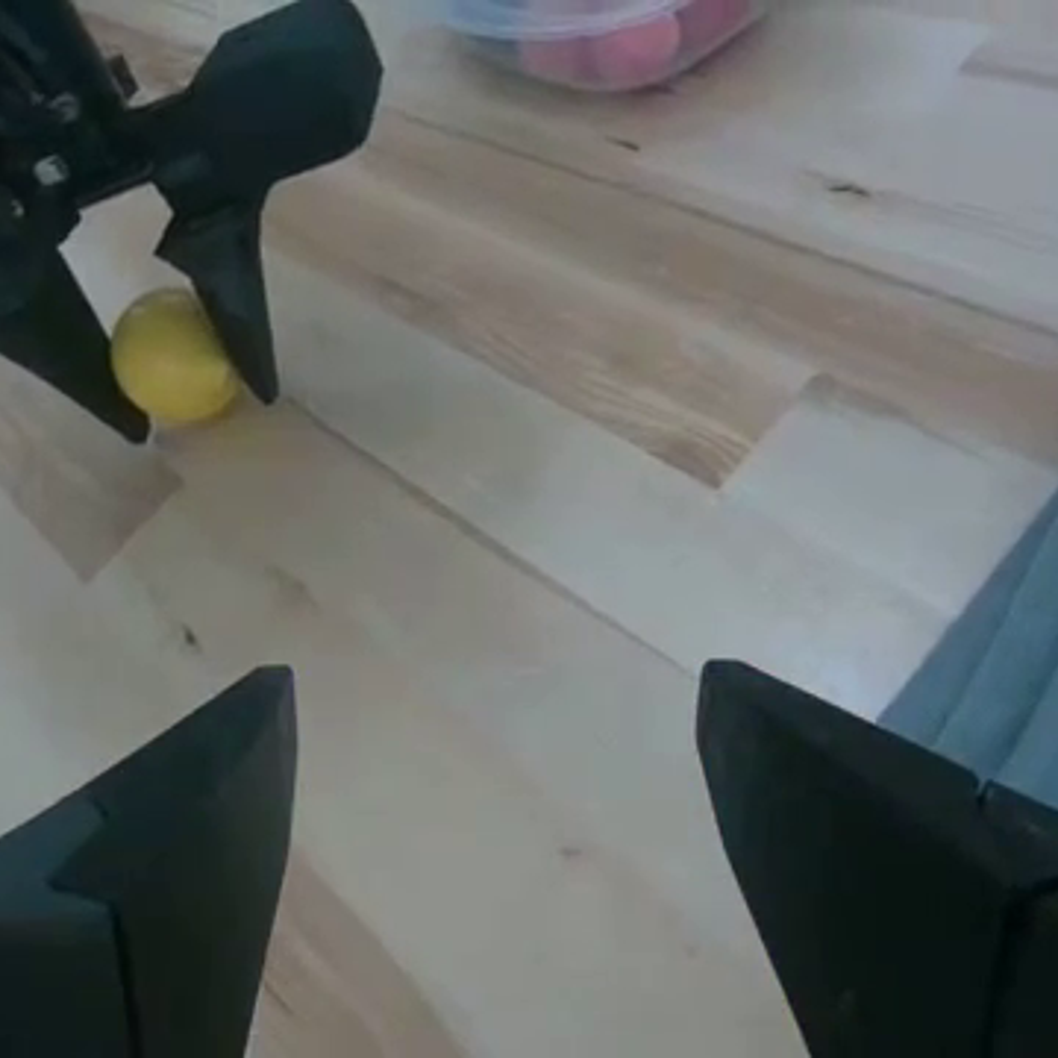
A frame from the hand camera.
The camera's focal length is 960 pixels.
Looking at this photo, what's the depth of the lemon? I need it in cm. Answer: 29.9 centimeters
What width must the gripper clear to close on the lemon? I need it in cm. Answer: 3.6 centimeters
